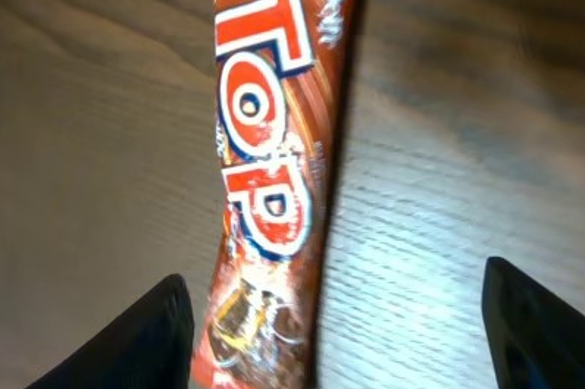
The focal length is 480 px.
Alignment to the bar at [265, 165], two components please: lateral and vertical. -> 18 millimetres to the left / 2 millimetres up.
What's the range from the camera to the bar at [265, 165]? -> 146 millimetres.
